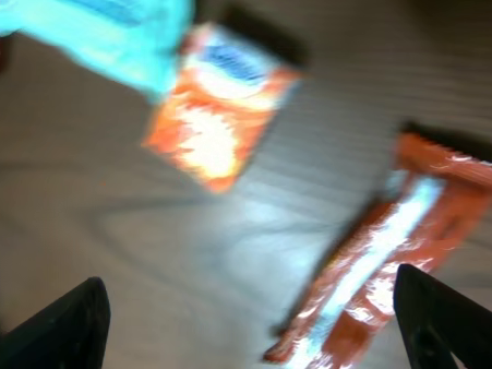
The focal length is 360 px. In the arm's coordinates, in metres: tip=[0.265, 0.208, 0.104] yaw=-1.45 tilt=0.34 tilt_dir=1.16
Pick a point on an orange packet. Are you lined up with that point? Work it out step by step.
Orange packet: at (217, 110)
Spot straight below the gripper: (303, 182)
Gap right in the image ~ -0.039 m
Gap up in the image ~ 0.041 m
Image right, in the arm's axes = (cos(yaw), sin(yaw)) = (cos(-1.45), sin(-1.45)) = (0.121, -0.993)
Image up, in the arm's axes = (-sin(yaw), cos(yaw)) = (0.993, 0.121)
Move = gap right * image right + gap up * image up = -0.039 * (0.121, -0.993) + 0.041 * (0.993, 0.121) = (0.036, 0.044) m
Goal = tip + move = (0.265, 0.208) + (0.036, 0.044) = (0.301, 0.252) m
Length of the move = sqrt(0.036**2 + 0.044**2) = 0.057 m
Lined up (within 0.02 m)? 0.057 >= 0.02, so no
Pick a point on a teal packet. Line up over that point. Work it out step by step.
Teal packet: at (116, 19)
Spot straight below the gripper: (303, 182)
Gap right in the image ~ -0.098 m
Gap up in the image ~ 0.087 m
Image right, in the arm's axes = (cos(yaw), sin(yaw)) = (cos(-1.45), sin(-1.45)) = (0.121, -0.993)
Image up, in the arm's axes = (-sin(yaw), cos(yaw)) = (0.993, 0.121)
Move = gap right * image right + gap up * image up = -0.098 * (0.121, -0.993) + 0.087 * (0.993, 0.121) = (0.075, 0.108) m
Goal = tip + move = (0.265, 0.208) + (0.075, 0.108) = (0.340, 0.316) m
Length of the move = sqrt(0.075**2 + 0.108**2) = 0.131 m
Lined up to begin with (within 0.02 m)? 0.131 >= 0.02, so no
